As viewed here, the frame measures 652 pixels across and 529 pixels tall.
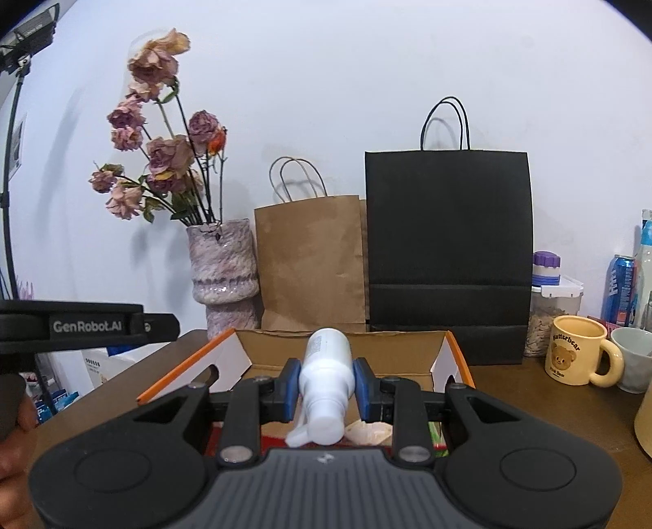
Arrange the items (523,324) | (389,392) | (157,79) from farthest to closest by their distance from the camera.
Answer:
(523,324) > (157,79) > (389,392)

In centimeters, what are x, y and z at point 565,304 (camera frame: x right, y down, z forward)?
(38.4, 1.8, 37.6)

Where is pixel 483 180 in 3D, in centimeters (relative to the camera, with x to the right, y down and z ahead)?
(22.6, -16.4, 37.4)

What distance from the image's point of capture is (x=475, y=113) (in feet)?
1.435

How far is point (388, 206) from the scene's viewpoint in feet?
1.402

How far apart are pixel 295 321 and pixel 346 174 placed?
11.44 inches

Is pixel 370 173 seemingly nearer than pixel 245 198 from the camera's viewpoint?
Yes

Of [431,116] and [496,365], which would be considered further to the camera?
[431,116]

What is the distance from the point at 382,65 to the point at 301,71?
0.537 ft

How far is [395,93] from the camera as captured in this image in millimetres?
466

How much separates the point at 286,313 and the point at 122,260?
59.3 cm

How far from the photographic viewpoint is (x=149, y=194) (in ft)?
1.735

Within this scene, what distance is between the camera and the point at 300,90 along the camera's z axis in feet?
1.672

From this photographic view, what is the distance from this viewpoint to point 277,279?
0.562 m

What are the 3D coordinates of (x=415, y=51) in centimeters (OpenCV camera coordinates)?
(17.1, -46.9, 42.8)

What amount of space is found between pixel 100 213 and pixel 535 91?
47.47 inches

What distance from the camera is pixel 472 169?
14.81 inches

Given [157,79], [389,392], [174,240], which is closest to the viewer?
[389,392]

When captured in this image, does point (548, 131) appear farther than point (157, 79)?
Yes

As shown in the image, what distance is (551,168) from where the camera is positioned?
0.420 metres

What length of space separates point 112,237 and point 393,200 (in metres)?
0.831

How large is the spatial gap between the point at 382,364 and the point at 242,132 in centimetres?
53.7

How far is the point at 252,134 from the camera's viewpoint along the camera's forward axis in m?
0.560
